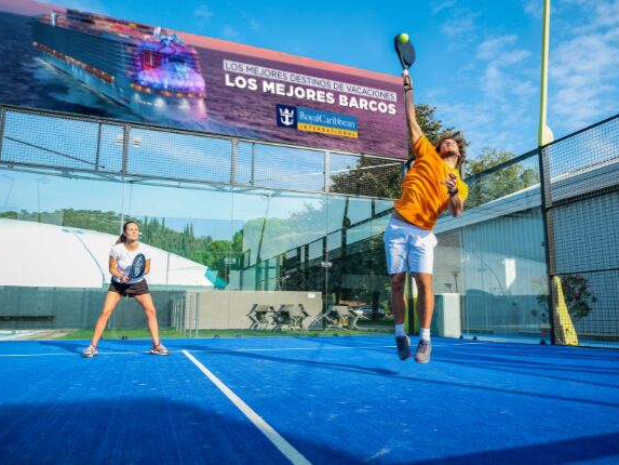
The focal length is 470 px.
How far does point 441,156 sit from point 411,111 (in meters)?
0.52

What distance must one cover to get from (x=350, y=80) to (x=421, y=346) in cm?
875

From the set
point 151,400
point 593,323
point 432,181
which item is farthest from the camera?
point 593,323

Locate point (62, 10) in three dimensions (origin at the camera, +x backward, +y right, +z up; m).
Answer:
(-9.00, -4.76, 4.27)

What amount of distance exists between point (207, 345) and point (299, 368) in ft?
10.5

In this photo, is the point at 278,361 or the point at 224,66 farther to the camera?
the point at 224,66

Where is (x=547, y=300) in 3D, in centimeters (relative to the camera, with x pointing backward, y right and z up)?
(-764, 390, -111)

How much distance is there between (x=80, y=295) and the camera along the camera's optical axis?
28.9ft

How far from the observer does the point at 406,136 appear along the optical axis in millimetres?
11687

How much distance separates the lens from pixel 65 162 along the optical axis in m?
9.12

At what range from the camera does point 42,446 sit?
1.69 metres

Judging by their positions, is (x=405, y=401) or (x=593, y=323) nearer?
(x=405, y=401)

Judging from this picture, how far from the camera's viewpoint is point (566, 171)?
23.9ft

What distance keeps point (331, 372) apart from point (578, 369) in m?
2.18

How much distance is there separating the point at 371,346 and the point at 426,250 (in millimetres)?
3547

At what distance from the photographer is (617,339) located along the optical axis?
710 cm

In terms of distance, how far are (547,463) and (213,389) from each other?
6.21ft

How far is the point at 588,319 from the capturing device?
24.4ft

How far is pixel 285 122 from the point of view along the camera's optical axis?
34.0ft

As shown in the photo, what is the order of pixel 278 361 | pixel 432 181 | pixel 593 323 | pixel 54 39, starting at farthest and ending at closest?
1. pixel 54 39
2. pixel 593 323
3. pixel 278 361
4. pixel 432 181

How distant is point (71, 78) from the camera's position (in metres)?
8.93

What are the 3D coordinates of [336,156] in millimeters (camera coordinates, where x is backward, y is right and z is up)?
(-11013, 638, 1798)
